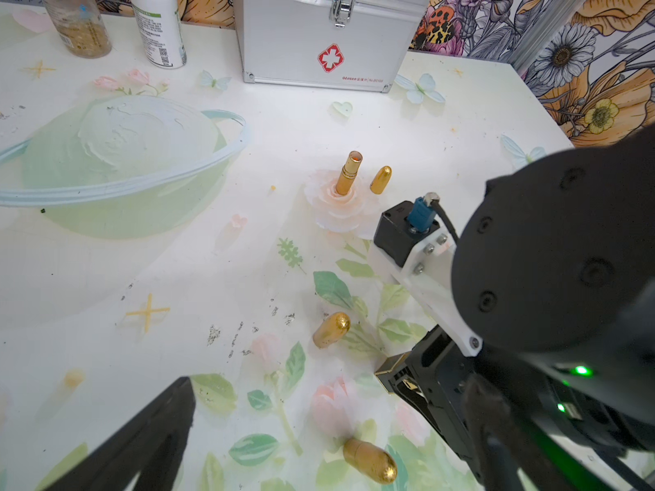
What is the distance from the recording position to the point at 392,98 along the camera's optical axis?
49.0cm

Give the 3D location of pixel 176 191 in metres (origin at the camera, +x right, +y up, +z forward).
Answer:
(-0.168, 0.057, 0.310)

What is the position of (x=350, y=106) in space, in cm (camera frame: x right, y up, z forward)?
(3.8, 21.6, 45.0)

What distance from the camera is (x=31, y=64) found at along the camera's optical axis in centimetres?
33.4

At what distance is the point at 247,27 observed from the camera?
13.72 inches

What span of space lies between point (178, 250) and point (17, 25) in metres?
0.37

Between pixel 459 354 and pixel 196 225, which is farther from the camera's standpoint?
pixel 196 225

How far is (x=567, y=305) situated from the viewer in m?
0.06

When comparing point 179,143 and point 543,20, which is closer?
point 179,143

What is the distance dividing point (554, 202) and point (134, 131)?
405 millimetres

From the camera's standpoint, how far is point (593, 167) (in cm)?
6.5

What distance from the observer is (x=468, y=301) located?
8.5cm

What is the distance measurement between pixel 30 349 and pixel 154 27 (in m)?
0.35

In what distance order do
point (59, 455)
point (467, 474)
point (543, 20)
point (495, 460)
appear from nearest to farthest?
point (495, 460) < point (59, 455) < point (467, 474) < point (543, 20)

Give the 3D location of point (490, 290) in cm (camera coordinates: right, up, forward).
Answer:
(4.7, -1.2, 8.0)

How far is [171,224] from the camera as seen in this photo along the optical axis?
0.29 m

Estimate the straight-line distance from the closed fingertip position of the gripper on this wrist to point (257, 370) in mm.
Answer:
179

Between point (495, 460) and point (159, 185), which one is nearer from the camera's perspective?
point (495, 460)

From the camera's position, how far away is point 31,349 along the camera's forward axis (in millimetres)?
222

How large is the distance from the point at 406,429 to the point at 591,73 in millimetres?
800

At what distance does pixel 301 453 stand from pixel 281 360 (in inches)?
2.78

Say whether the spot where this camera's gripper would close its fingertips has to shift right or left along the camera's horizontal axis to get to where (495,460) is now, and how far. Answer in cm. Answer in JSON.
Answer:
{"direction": "right", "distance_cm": 4.9}

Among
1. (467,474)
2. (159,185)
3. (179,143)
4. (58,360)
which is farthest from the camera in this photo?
(179,143)

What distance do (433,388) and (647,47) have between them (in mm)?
792

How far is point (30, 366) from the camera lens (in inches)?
8.57

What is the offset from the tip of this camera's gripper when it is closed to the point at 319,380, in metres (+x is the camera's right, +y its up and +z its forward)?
(-0.009, -0.070, 0.166)

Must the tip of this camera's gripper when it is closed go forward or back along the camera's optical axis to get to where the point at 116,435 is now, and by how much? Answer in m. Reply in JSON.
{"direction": "back", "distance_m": 0.027}
